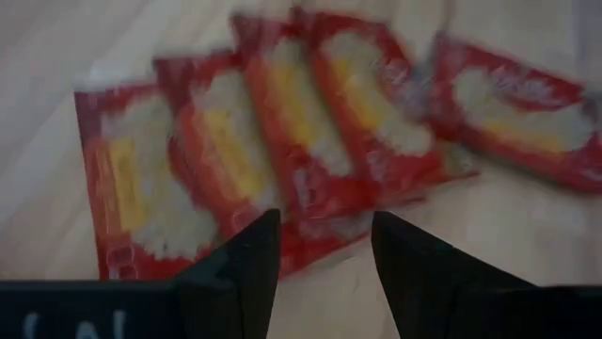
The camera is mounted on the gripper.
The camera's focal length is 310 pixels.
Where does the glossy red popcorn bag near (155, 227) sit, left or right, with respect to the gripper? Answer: Left
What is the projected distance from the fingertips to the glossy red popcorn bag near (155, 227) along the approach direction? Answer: 0.06 m
